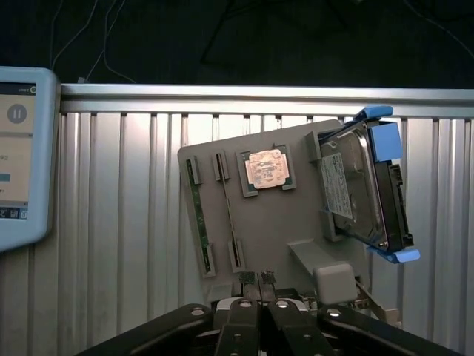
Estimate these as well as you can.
the processor chip @ <267, 166> physical width - 1.9 inches
the hard drive @ <361, 181> ↔ the processor chip @ <267, 166> distance - 5.3 inches
